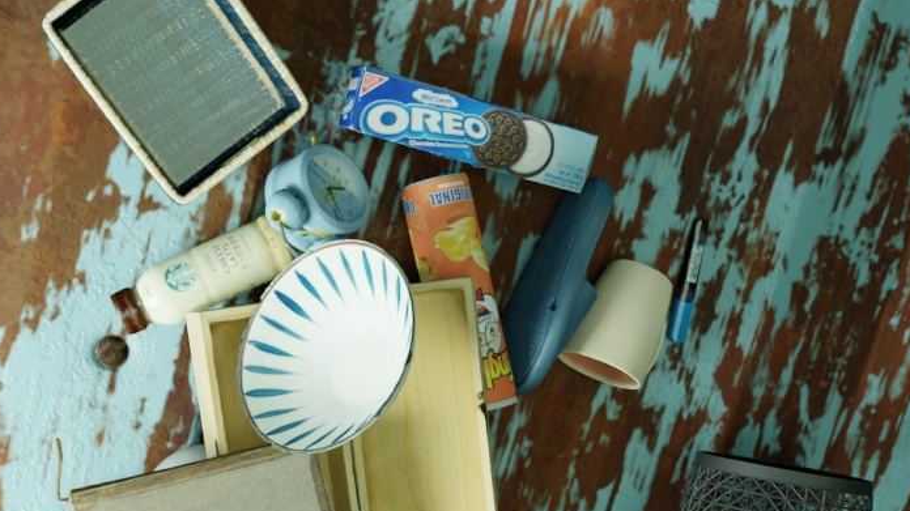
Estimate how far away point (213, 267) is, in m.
1.032
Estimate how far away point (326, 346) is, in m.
0.932
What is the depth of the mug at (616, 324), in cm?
114.3
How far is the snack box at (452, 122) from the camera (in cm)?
107.8
